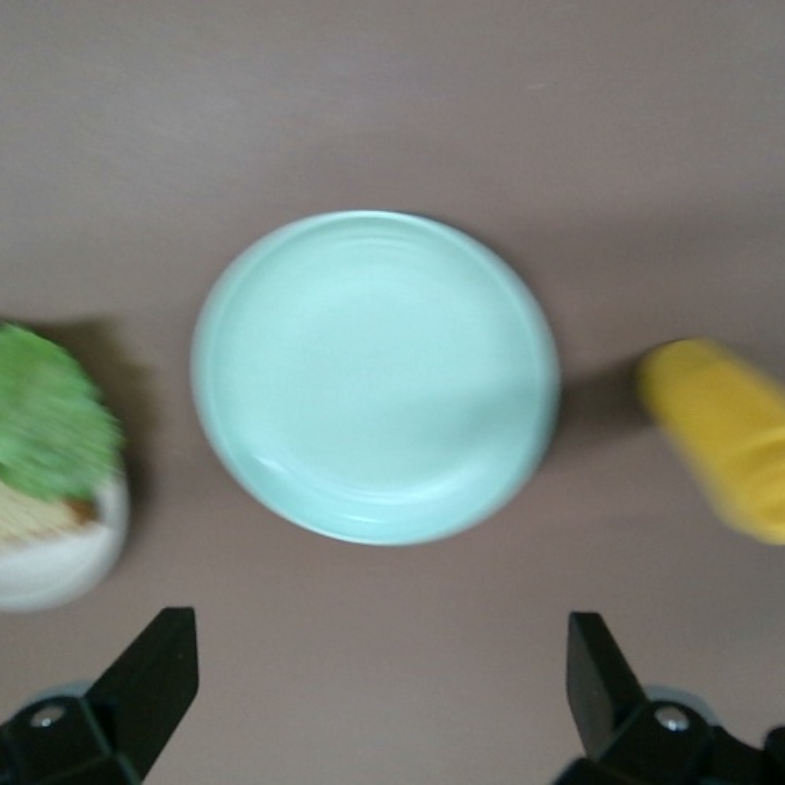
[request] Side offset from my fingertips to the yellow squeeze bottle seen at (762, 465)? No need to be exact. Spell it out.
[reply] Thirteen centimetres right
[request] Move the jaws to point at the lettuce seen at (12, 409): how far each way? No need to be exact. Spell it out.
[reply] Twenty-three centimetres left, three centimetres up
[request] In the direction the gripper is pointing, how far off is the yellow squeeze bottle seen at (762, 465)? No need to be exact. Spell it out.
[reply] Seven centimetres
[request] How much reach is still needed along the approach axis to get level with the lettuce seen at (12, 409)? No need to be exact. Spell it out.
[reply] Twenty centimetres
